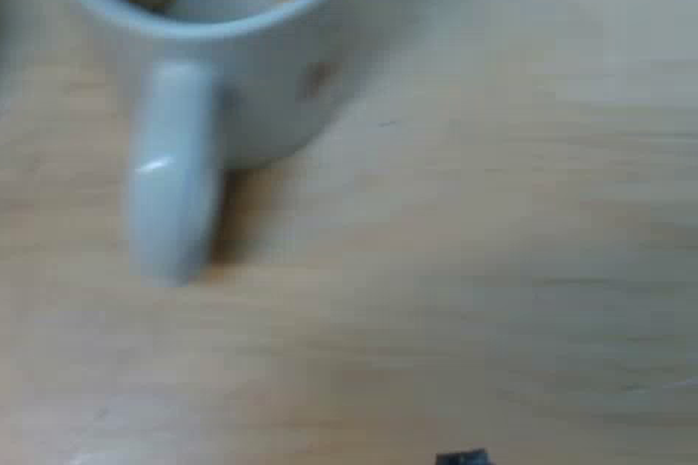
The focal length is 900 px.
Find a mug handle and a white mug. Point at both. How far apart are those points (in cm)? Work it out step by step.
Mug handle: pixel (175, 176), depth ≈ 21.1 cm
White mug: pixel (231, 95), depth ≈ 22.6 cm
Offset across the image ≈ 2.6 cm
Depth offset = 22.6 - 21.1 = 1.5 cm
Distance = √(offset across the image² + depth offset²) = √(2.6² + 1.5²) = 3.0 cm
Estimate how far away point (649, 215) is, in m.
0.283
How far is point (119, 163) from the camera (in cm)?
29.4
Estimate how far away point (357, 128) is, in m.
0.292
